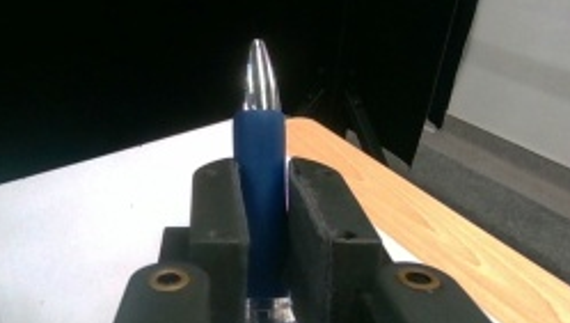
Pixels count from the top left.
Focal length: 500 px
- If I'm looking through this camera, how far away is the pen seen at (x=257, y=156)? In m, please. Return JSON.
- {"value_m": 0.10}
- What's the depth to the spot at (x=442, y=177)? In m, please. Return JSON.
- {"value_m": 1.64}
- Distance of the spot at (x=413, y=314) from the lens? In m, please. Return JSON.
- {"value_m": 0.06}
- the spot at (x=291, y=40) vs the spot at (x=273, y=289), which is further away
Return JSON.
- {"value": "spot at (x=291, y=40)"}
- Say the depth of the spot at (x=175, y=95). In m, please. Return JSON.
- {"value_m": 1.12}
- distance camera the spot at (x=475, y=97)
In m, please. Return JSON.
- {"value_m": 1.75}
